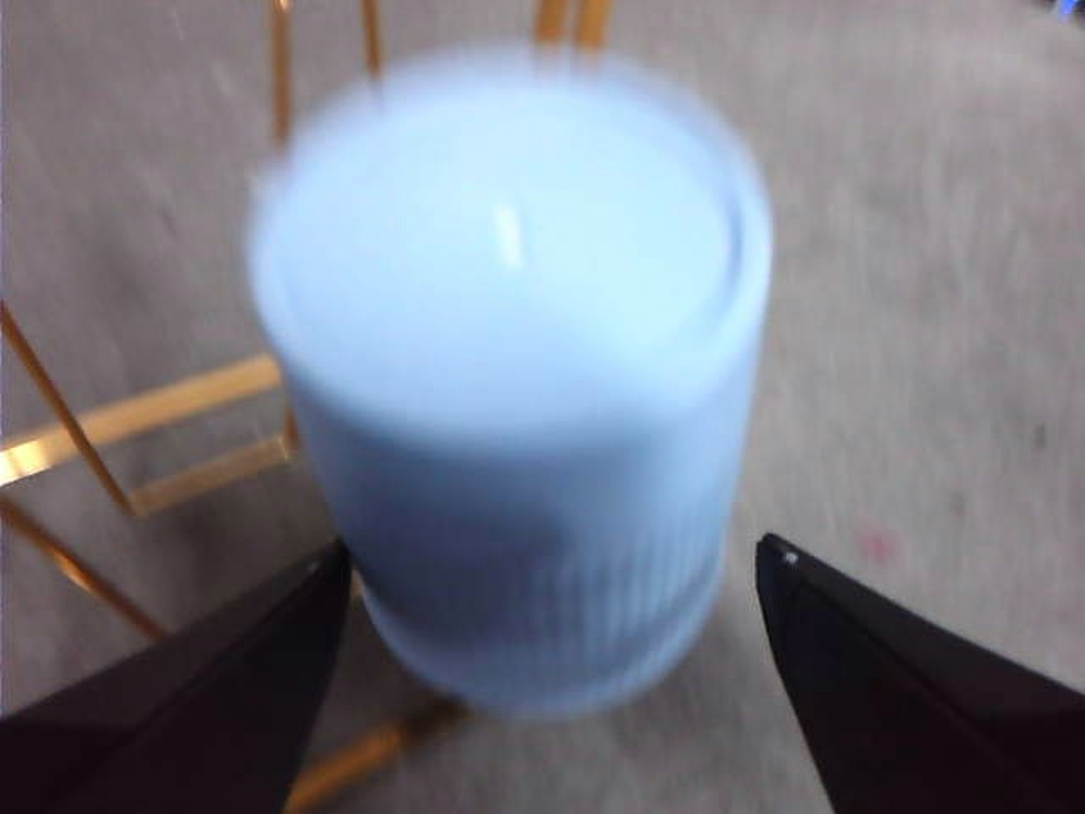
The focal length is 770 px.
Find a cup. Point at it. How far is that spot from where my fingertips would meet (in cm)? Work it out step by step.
Where the fingertips would meet: at (554, 563), depth: about 13.3 cm
Cup: at (511, 356), depth: about 8.7 cm
Forward = object depth - fingertip depth = 8.7 - 13.3 = -4.6 cm
Right of the fingertips: about -0.5 cm
Down from the fingertips: about -3.3 cm
Distance = sqrt(forward^2 + right^2 + down^2) = sqrt((-4.6)^2 + (-0.5)^2 + (-3.3)^2) = 5.7 cm
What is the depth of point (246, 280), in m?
0.283
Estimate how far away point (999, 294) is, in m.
0.332
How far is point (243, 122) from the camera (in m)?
0.341
